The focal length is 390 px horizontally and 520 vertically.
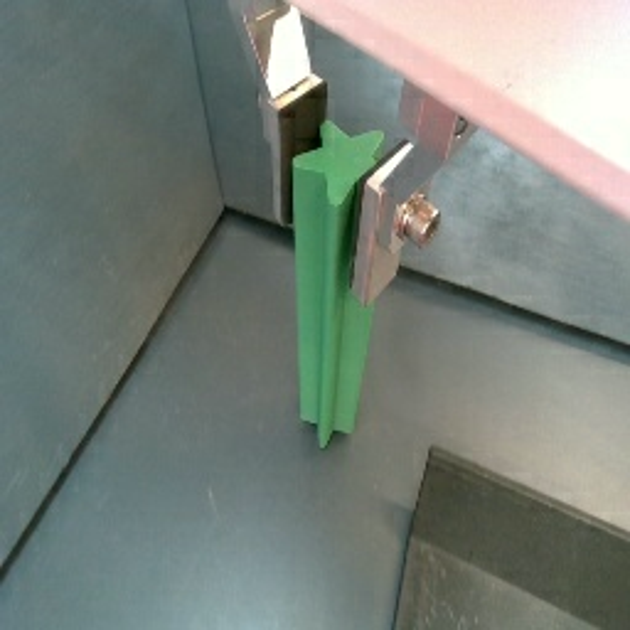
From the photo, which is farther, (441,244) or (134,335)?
(441,244)

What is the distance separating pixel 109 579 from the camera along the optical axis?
21.6 centimetres

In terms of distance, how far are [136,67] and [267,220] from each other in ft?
0.45

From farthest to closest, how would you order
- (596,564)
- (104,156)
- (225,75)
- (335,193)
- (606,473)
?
(225,75)
(104,156)
(606,473)
(596,564)
(335,193)

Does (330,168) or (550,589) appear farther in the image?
(550,589)

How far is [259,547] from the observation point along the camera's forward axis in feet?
0.73

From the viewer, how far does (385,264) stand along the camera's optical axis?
13.6cm

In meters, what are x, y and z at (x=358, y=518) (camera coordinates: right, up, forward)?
(0.030, -0.089, 0.228)

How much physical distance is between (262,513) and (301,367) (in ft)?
0.25

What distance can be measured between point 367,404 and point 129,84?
0.26 metres

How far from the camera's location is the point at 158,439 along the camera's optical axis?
0.26 meters

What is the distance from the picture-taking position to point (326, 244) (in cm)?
14.3

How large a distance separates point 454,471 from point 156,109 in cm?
29.7

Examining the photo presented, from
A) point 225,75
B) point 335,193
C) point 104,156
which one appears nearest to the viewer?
point 335,193

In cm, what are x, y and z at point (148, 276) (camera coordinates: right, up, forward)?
(-12.1, 2.3, 29.2)

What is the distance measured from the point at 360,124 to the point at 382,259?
20.4 cm

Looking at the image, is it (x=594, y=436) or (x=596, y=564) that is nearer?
(x=596, y=564)

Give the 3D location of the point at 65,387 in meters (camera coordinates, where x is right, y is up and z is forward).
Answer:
(-0.155, -0.034, 0.244)

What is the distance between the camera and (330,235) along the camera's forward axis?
5.41 inches

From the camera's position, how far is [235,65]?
0.33m

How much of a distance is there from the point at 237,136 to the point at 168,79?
6.6 centimetres

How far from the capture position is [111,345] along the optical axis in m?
0.27

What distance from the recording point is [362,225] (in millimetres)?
128
